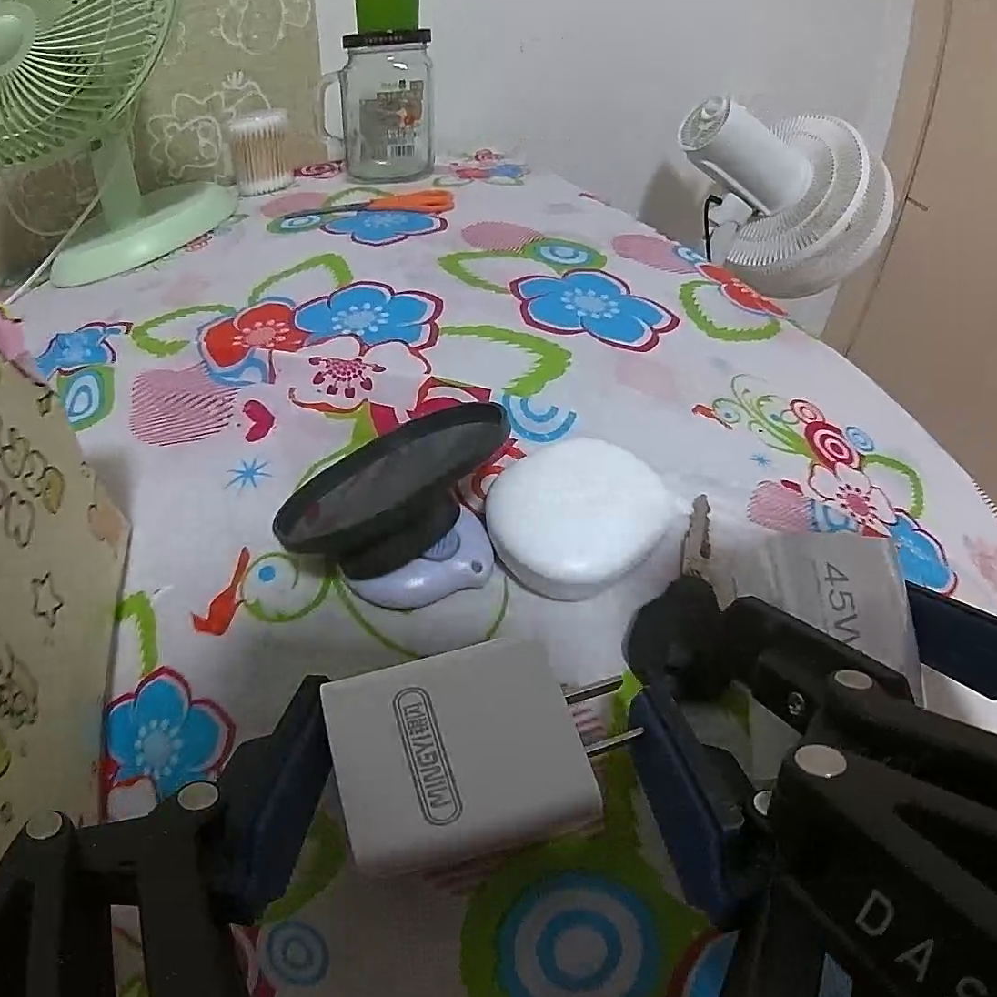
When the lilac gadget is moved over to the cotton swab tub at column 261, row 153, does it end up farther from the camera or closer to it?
farther
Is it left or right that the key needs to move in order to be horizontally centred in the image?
left
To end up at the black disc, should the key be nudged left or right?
left
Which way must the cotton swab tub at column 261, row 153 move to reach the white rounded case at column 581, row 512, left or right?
right
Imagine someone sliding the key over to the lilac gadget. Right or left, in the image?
left
